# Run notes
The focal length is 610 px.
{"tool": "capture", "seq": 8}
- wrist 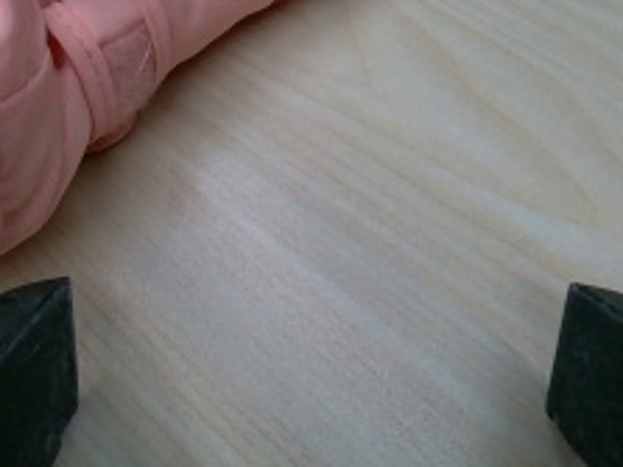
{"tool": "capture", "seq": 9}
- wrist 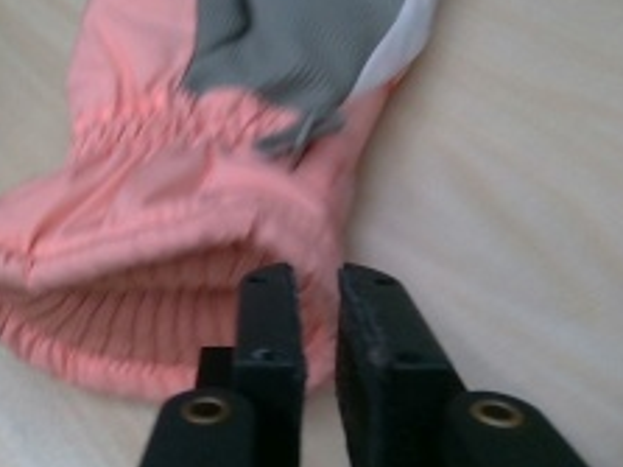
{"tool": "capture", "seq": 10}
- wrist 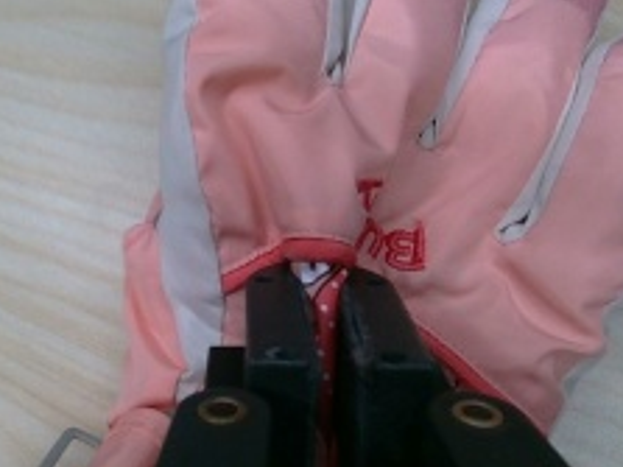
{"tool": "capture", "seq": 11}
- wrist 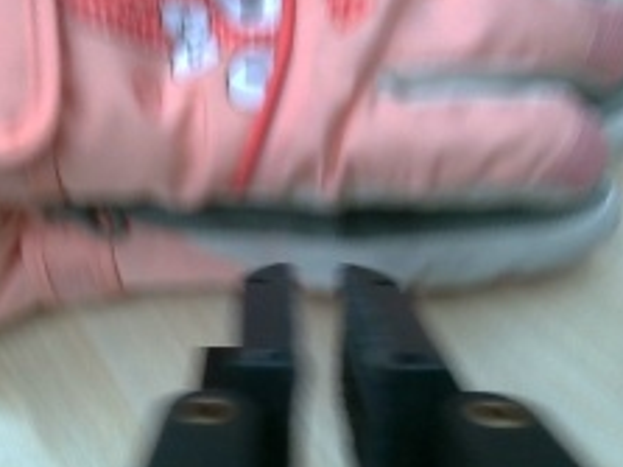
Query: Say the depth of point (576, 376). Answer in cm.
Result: 14.7 centimetres.
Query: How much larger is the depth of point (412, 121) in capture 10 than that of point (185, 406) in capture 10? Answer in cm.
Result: 4.4 centimetres.
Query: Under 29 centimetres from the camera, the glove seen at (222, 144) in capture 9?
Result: Yep.
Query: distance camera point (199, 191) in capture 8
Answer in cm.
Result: 12.3 centimetres.
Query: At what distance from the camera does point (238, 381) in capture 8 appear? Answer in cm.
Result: 10.3 centimetres.
